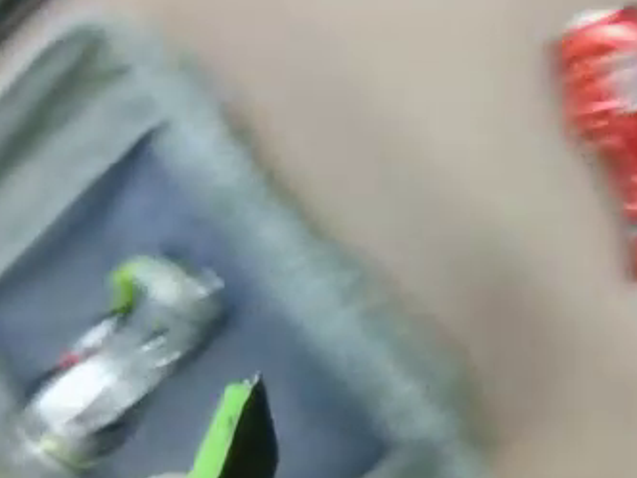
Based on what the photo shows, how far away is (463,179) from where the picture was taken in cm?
33.9

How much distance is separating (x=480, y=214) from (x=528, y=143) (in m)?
0.04

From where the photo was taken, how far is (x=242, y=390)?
0.442 feet

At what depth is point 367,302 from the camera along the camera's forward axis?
0.32 metres

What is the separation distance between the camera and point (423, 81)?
34.5cm

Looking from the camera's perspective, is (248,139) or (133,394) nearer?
(133,394)

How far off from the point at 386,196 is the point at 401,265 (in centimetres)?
3.5

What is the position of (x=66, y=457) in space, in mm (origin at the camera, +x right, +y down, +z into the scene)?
(-124, 105, 317)

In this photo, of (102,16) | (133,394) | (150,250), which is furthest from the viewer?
(150,250)

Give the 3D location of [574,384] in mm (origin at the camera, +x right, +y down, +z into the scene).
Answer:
(124, 72, 324)

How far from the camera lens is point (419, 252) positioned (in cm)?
34.1

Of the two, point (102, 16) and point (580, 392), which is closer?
point (102, 16)

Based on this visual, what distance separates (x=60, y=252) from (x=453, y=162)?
214mm

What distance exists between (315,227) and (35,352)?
17.2cm

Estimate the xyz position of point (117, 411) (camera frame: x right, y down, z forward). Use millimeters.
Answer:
(-95, 80, 315)

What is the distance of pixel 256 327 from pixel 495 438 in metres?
0.13

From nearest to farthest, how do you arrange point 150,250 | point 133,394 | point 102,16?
1. point 102,16
2. point 133,394
3. point 150,250

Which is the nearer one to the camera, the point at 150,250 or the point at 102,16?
the point at 102,16

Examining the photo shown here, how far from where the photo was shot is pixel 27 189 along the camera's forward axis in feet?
1.21

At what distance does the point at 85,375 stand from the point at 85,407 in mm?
15

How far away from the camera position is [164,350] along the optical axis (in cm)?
31.4

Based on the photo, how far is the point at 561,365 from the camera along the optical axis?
0.33 meters

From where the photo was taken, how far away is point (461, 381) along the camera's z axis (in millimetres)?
334
